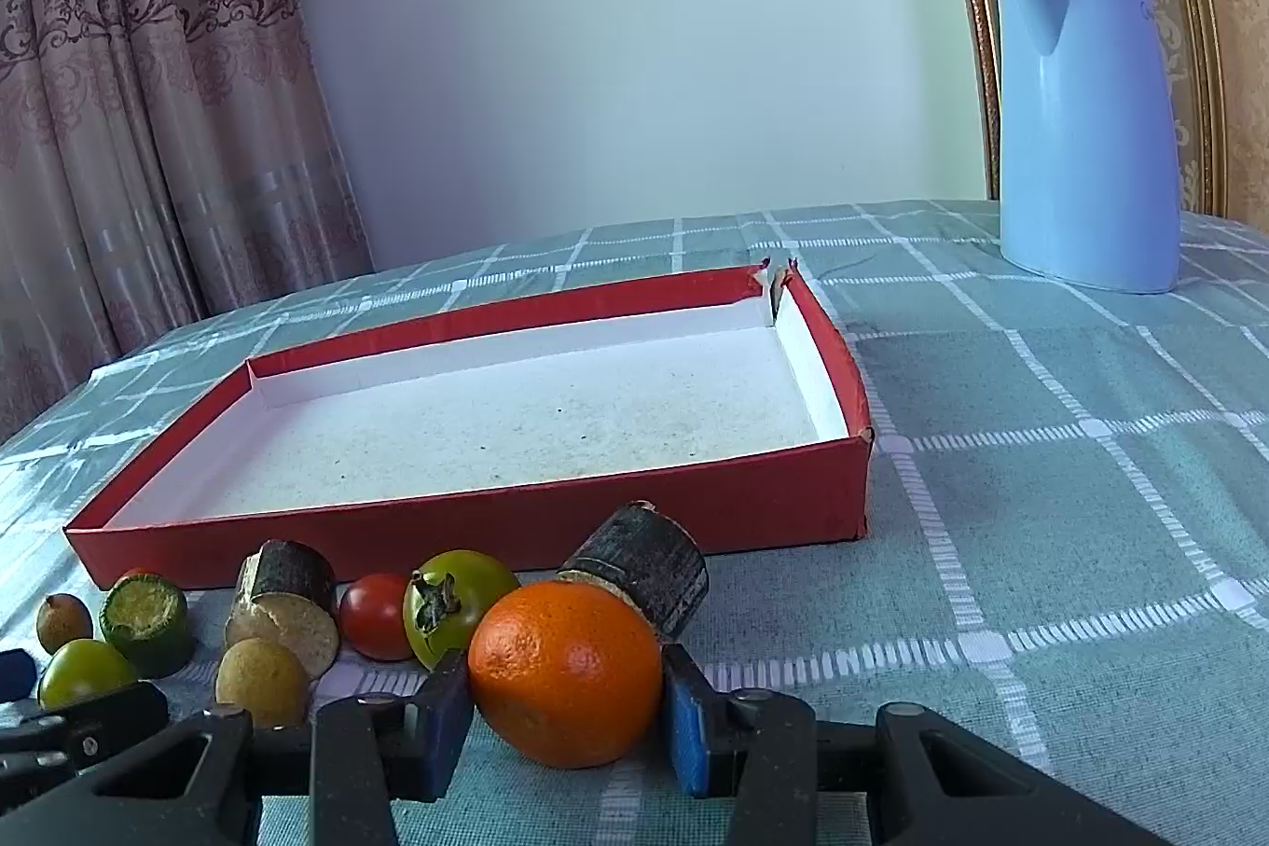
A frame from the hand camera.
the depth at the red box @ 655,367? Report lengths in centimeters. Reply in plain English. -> The estimated depth of the red box @ 655,367 from the camera is 33.5 centimeters.
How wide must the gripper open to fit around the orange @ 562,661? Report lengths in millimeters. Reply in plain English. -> Measured across, the orange @ 562,661 comes to 36 millimeters.
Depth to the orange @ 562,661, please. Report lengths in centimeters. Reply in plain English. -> The orange @ 562,661 lies at roughly 11.9 centimeters from the camera.
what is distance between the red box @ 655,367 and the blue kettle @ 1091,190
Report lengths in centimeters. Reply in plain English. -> The Euclidean distance from the red box @ 655,367 to the blue kettle @ 1091,190 measures 32.9 centimeters.
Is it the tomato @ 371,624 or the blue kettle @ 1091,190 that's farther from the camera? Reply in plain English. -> Comparing the blue kettle @ 1091,190 and the tomato @ 371,624, the more distant object is the blue kettle.
